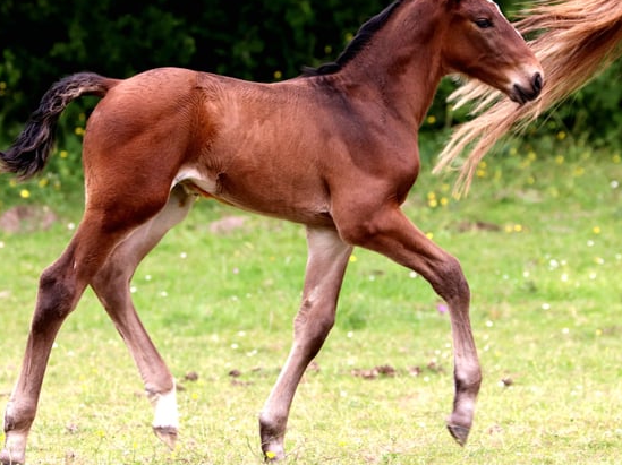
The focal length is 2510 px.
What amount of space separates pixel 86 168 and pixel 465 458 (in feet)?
6.41

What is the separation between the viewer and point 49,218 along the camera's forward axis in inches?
898

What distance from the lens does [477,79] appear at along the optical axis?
1001 cm

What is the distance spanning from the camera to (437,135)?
88.0 ft

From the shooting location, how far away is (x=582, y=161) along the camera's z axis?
26.4 m

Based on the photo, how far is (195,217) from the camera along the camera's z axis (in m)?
23.5

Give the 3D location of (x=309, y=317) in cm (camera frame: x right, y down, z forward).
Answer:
(0, 34, 993)

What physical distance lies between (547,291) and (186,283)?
2.83 metres

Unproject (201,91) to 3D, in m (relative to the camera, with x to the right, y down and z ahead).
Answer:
(-0.40, -0.52, 9.22)

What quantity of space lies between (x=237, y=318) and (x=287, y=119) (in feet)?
26.9

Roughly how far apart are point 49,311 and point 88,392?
445 cm

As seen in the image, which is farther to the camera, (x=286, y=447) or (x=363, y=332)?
(x=363, y=332)

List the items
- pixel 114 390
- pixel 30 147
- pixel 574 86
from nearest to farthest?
pixel 30 147 → pixel 574 86 → pixel 114 390

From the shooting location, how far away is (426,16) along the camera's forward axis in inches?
388

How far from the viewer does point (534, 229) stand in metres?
22.6

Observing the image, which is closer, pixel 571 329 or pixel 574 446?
pixel 574 446

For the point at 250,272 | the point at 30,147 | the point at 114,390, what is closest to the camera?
the point at 30,147

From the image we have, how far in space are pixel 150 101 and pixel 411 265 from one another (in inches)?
47.9

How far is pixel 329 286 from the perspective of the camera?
10.00 metres

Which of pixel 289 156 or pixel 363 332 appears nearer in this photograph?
pixel 289 156

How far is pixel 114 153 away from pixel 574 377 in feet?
19.1

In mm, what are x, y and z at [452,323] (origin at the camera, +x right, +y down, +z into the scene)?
(535, 342, 9494)

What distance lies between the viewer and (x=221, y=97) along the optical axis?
30.4 feet
